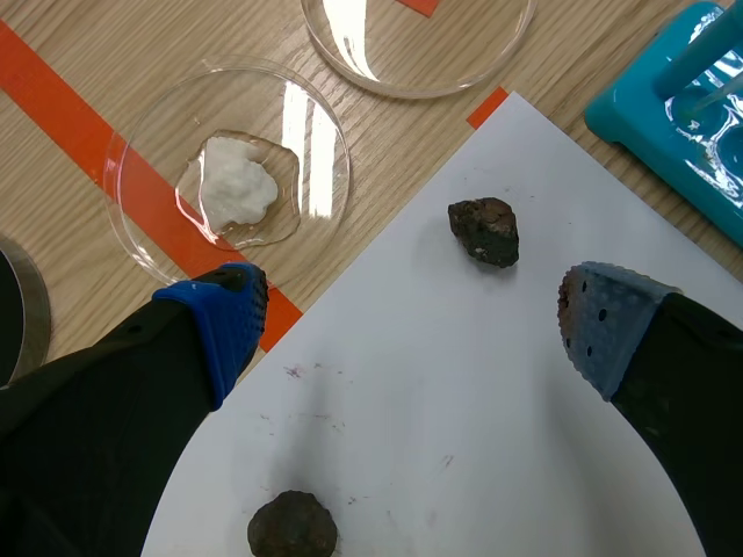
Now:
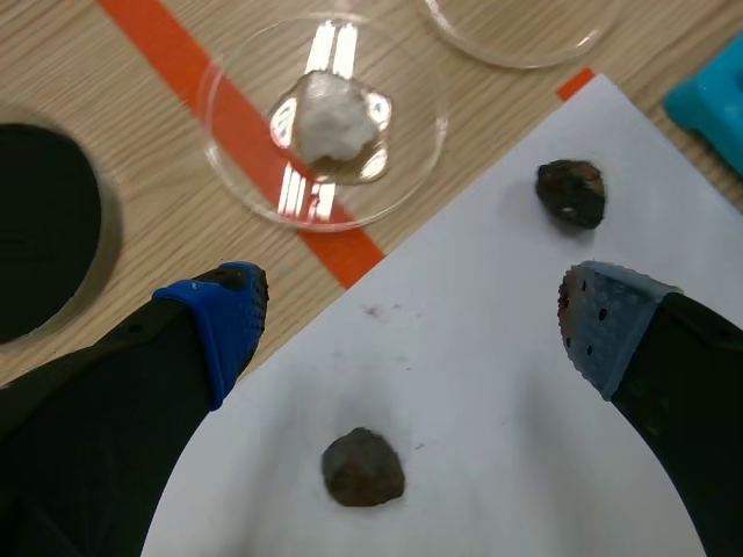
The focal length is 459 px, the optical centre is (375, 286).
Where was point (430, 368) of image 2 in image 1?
[355, 423]
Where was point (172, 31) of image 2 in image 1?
[76, 109]
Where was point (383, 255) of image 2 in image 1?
[300, 313]
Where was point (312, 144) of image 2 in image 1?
[217, 211]
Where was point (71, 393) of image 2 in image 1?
on the gripper
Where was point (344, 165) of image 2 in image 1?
[252, 227]
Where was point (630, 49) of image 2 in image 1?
[545, 60]
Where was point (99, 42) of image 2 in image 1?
[8, 129]
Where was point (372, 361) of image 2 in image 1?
[298, 422]
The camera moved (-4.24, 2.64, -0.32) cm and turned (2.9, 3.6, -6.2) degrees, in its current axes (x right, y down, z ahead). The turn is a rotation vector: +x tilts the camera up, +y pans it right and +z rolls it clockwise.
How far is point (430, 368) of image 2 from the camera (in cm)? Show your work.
In image 1: (355, 423)
Lens distortion: small
Corrected for the turn = (355, 423) rotated by (-2.9, -3.6, 6.2) degrees = (309, 445)
Parallax in x = 309 - 430 = -121 px
Pixels from centre = 309 - 375 = -66 px
Depth = (focal length · move right - pixels from centre · move ahead) / parallax = (459 · (-4.24) - (-66) · (-0.32)) / (-121) = (-1946.16 - 21.12) / (-121) = -1967.28 / (-121) = 16.3 cm
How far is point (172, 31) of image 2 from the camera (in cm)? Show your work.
In image 1: (76, 109)
Lens distortion: small
Corrected for the turn = (76, 109) rotated by (-2.9, -3.6, 6.2) degrees = (60, 95)
Parallax in x = 60 - 172 = -112 px
Pixels from centre = 60 - 375 = -315 px
Depth = (focal length · move right - pixels from centre · move ahead) / parallax = (459 · (-4.24) - (-315) · (-0.32)) / (-112) = (-1946.16 - 100.8) / (-112) = -2046.96 / (-112) = 18.3 cm
